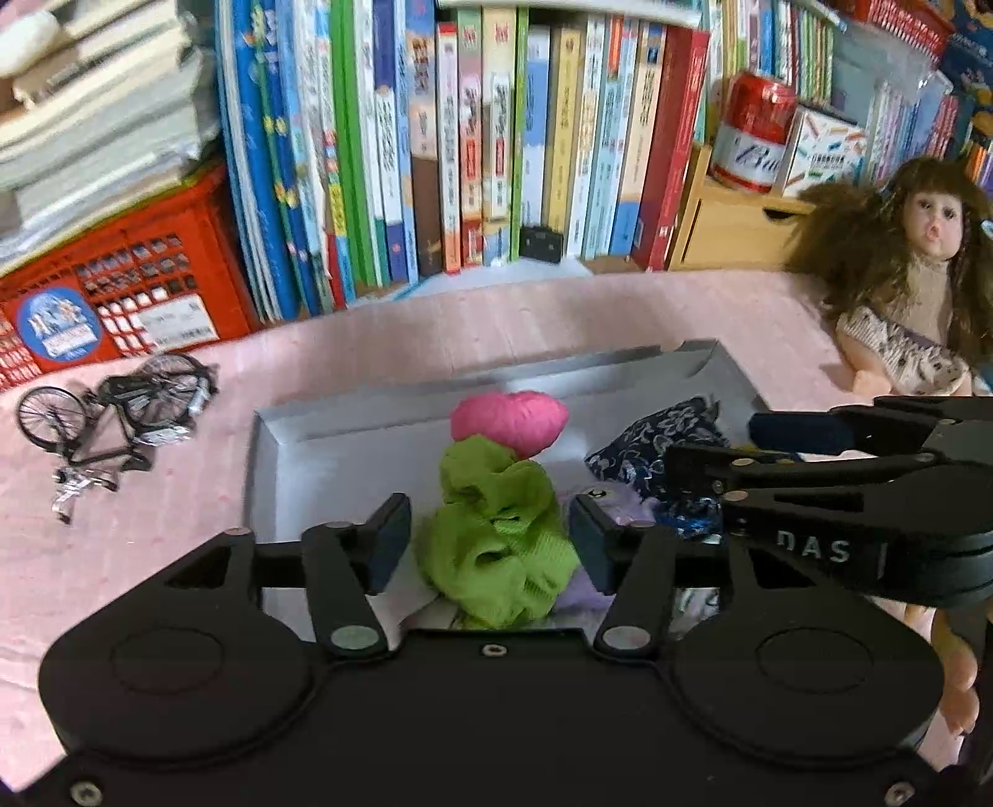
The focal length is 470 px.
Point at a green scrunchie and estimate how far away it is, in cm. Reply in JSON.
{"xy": [494, 547], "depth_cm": 15.4}
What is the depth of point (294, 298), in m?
0.347
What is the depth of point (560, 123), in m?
0.335
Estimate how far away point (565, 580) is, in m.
0.166
